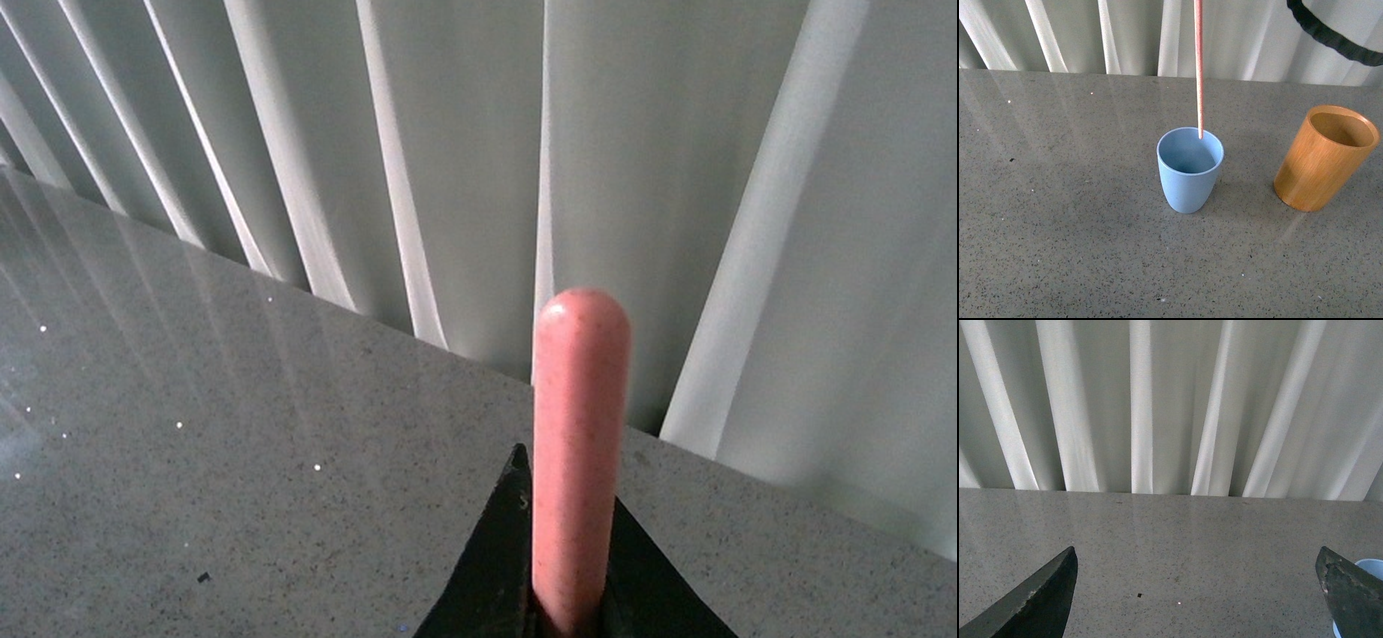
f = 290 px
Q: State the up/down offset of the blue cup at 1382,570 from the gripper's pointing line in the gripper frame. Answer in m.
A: I'd say 0.175m down.
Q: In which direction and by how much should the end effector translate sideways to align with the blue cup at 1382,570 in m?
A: 0.248m to the right, approximately.
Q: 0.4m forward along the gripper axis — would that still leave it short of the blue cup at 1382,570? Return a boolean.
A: false
